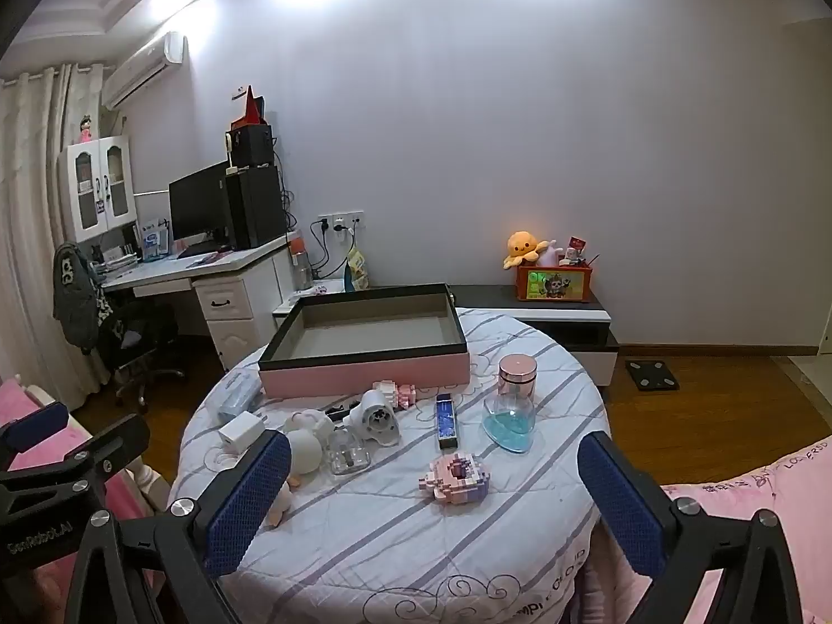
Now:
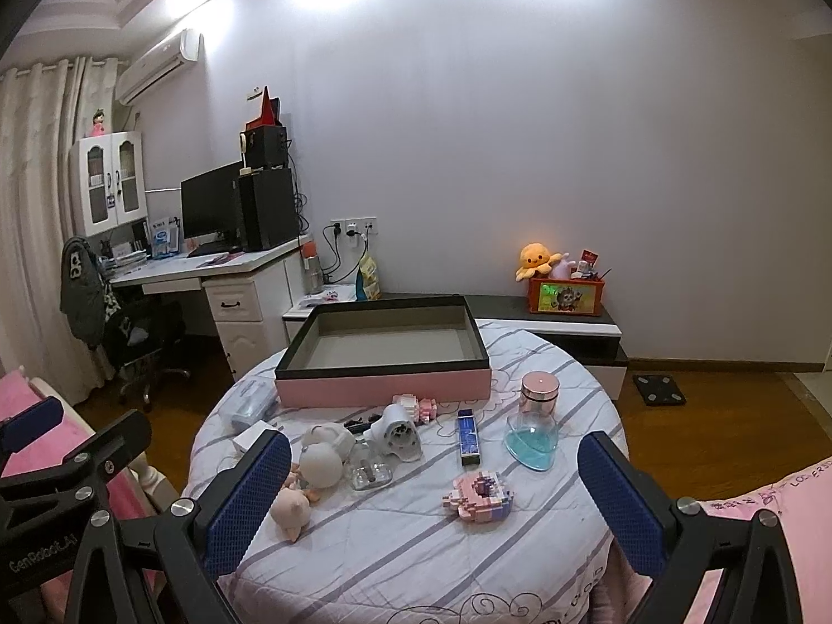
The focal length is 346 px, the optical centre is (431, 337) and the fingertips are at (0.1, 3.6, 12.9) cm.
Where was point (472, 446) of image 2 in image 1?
[450, 429]
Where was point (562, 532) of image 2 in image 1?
[540, 513]
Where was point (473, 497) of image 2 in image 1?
[448, 479]
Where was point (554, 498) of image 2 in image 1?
[532, 479]
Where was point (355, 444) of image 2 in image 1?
[335, 430]
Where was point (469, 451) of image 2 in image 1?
[446, 434]
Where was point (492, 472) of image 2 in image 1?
[468, 454]
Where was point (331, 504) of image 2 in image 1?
[311, 489]
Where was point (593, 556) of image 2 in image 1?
[573, 538]
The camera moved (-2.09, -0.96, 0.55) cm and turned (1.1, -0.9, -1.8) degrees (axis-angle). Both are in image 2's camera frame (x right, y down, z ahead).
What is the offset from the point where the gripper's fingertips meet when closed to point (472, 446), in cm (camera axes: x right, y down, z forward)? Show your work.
In image 1: (450, 429)
Lens distortion: too large to triangulate
Estimated depth ≈ 34.8 cm
Right of the camera ≈ 4.3 cm
Down from the camera ≈ 11.5 cm
Offset = (right, down, depth) − fingertips = (4.3, 11.5, 34.8) − (0.1, 3.6, 12.9) = (4.2, 7.9, 21.9) cm
If I closed now, would that point be between the fingertips? no
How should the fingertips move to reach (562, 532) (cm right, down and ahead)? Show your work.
In image 1: (540, 513)
Lens distortion: too large to triangulate
Estimated depth ≈ 25.3 cm
Right of the camera ≈ 11.5 cm
Down from the camera ≈ 17.2 cm
Offset = (right, down, depth) − fingertips = (11.5, 17.2, 25.3) − (0.1, 3.6, 12.9) = (11.4, 13.6, 12.4) cm
If I closed now, would that point be between the fingertips? no
